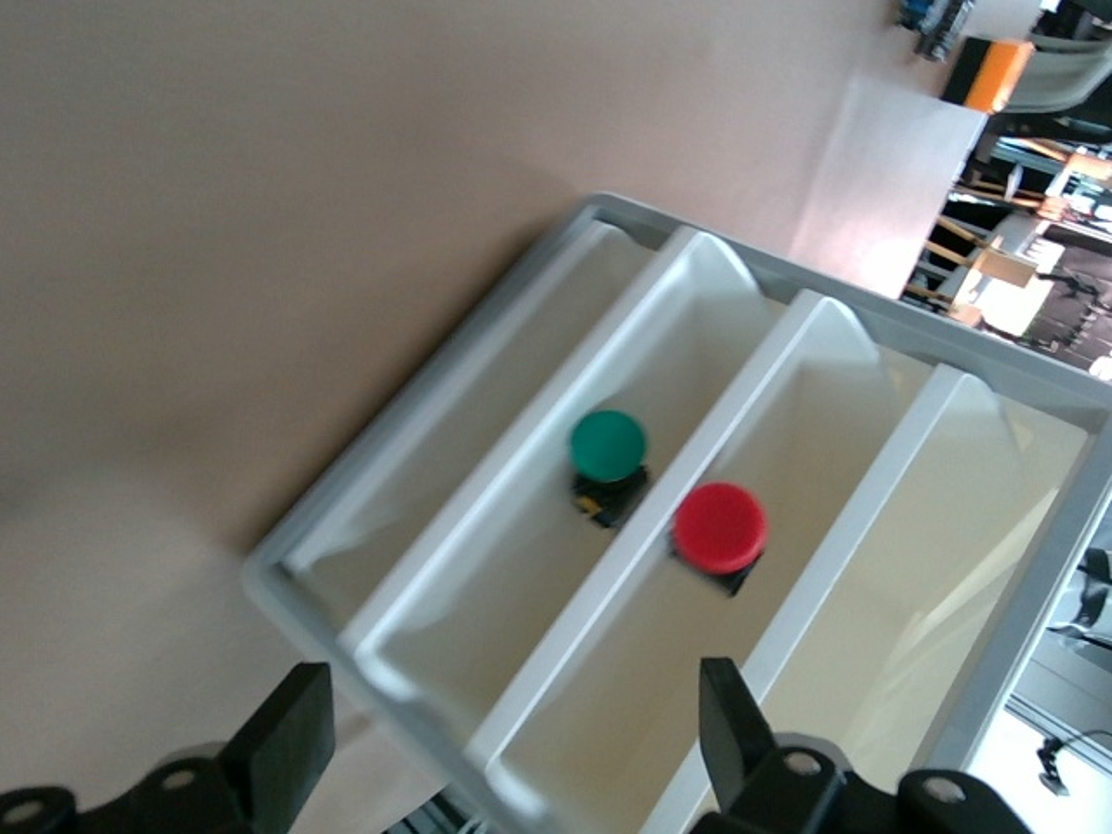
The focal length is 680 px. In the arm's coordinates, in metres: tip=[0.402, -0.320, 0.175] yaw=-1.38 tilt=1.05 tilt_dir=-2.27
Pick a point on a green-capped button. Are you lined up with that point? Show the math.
Green-capped button: at (608, 438)
Where the gripper would land, going straight down: (164, 355)
Error right in the picture ≈ 0.137 m
Error up in the picture ≈ -0.088 m
Picture right, in the arm's axes = (cos(yaw), sin(yaw)) = (cos(-1.38), sin(-1.38)) = (0.190, -0.982)
Picture up, in the arm's axes = (-sin(yaw), cos(yaw)) = (0.982, 0.190)
Move = error right × picture right + error up × picture up = 0.137 × (0.190, -0.982) + (-0.088) × (0.982, 0.190) = (-0.060, -0.151) m
Goal = tip + move = (0.402, -0.320) + (-0.060, -0.151) = (0.342, -0.471) m
Distance to move = √((-0.060)² + (-0.151)²) = 0.162 m
Lined up (within 0.02 m)? 0.162 ≥ 0.02, so no
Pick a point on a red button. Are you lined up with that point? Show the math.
Red button: at (720, 530)
Where the gripper would land, going straight down: (164, 355)
Error right in the picture ≈ 0.121 m
Error up in the picture ≈ -0.077 m
Picture right, in the arm's axes = (cos(yaw), sin(yaw)) = (cos(-1.38), sin(-1.38)) = (0.190, -0.982)
Picture up, in the arm's axes = (-sin(yaw), cos(yaw)) = (0.982, 0.190)
Move = error right × picture right + error up × picture up = 0.121 × (0.190, -0.982) + (-0.077) × (0.982, 0.190) = (-0.053, -0.133) m
Goal = tip + move = (0.402, -0.320) + (-0.053, -0.133) = (0.349, -0.453) m
Distance to move = √((-0.053)² + (-0.133)²) = 0.143 m
Lined up (within 0.02 m)? 0.143 ≥ 0.02, so no
